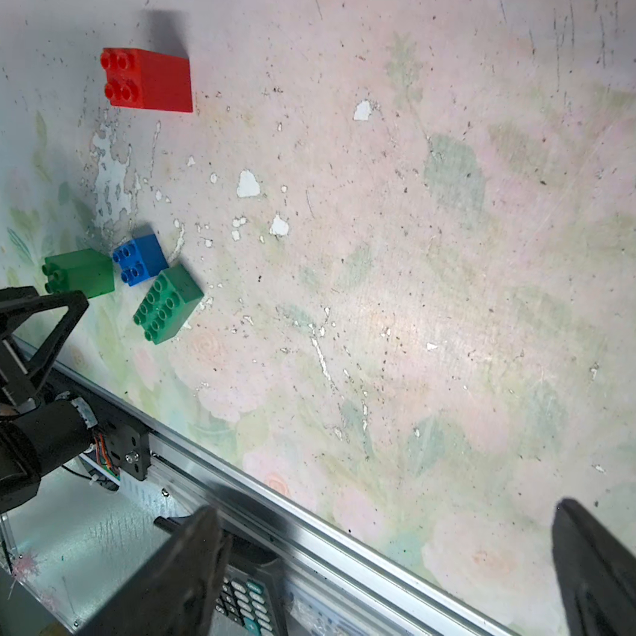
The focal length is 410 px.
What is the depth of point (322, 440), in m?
0.322
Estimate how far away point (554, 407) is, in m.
0.234
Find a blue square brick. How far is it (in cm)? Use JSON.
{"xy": [141, 261], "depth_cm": 33.0}
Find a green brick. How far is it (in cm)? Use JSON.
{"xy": [173, 298], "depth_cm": 31.9}
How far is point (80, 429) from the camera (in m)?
0.441
